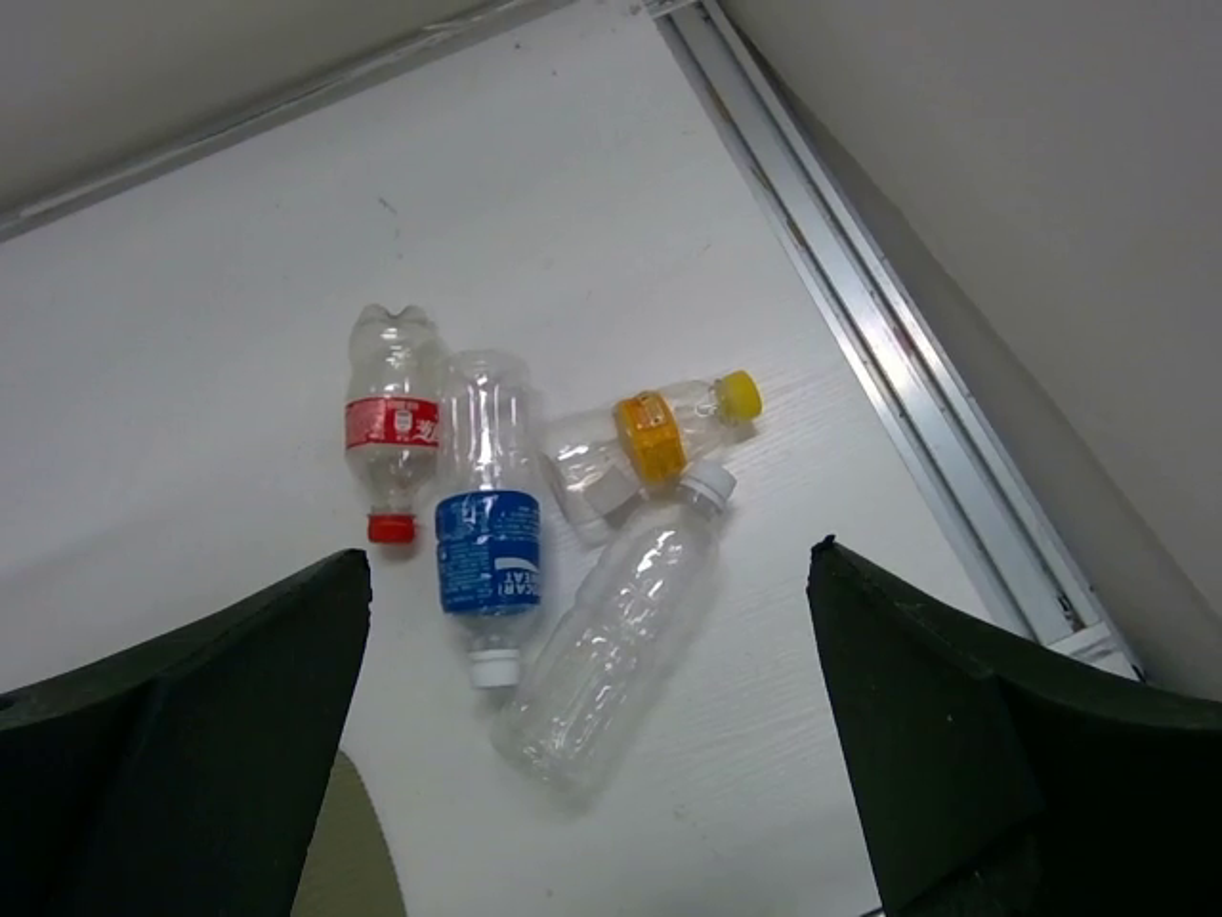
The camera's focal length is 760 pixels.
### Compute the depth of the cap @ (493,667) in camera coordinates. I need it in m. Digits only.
0.434

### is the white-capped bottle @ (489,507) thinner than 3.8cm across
No.

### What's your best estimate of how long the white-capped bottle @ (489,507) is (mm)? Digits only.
214

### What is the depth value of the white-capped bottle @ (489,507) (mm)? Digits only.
445

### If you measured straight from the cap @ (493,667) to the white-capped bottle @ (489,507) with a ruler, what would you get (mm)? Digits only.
92

